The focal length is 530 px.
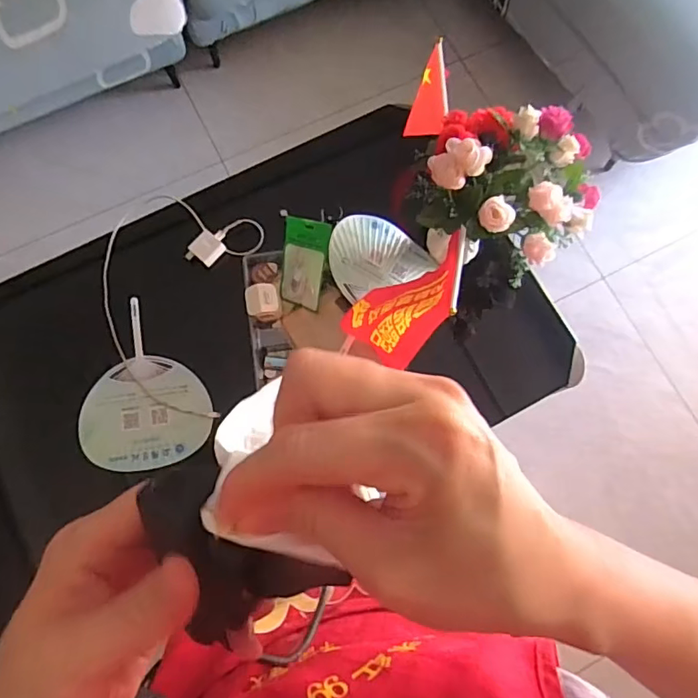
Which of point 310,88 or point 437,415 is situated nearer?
point 437,415

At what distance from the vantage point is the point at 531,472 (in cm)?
135.0

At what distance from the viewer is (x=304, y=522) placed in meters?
0.188

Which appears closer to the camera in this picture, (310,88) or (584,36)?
(584,36)

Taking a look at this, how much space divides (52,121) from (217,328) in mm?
876

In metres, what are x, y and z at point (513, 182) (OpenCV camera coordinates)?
(0.265, -0.268, 0.853)

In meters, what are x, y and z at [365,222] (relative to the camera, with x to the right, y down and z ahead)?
(0.032, -0.240, 1.002)

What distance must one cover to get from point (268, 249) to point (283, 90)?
2.567ft

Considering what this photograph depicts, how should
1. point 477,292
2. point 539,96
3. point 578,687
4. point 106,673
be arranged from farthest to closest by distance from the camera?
point 539,96 > point 477,292 > point 578,687 > point 106,673

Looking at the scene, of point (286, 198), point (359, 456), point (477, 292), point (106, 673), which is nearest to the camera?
point (359, 456)

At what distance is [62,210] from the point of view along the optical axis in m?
1.500

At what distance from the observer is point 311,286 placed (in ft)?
3.068

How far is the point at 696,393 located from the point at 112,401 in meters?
1.579

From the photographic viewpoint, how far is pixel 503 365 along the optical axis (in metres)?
1.239

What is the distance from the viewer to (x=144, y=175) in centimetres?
155.6

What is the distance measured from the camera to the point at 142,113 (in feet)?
4.920

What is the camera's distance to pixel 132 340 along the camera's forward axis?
980 millimetres

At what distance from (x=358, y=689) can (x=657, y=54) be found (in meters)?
1.429

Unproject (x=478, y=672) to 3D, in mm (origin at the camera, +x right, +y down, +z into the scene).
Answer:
(65, 163, 267)

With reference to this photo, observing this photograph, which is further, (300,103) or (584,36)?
(300,103)

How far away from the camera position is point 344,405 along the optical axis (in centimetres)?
17.9

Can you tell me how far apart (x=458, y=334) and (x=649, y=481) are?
632 mm

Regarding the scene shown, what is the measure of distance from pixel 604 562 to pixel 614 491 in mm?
1317
